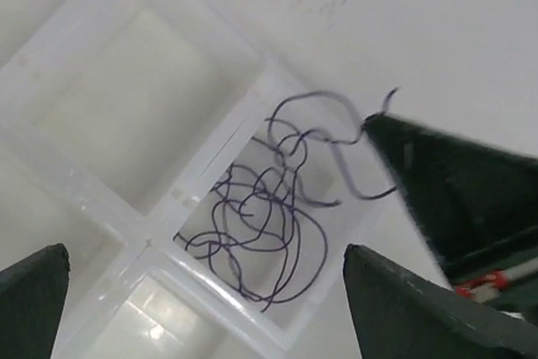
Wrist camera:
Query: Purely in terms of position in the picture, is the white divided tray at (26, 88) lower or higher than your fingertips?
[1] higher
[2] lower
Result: [1] higher
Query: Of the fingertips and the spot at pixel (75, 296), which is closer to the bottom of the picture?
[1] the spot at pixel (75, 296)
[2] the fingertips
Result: [1] the spot at pixel (75, 296)
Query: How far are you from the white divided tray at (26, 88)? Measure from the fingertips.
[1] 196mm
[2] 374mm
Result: [1] 196mm
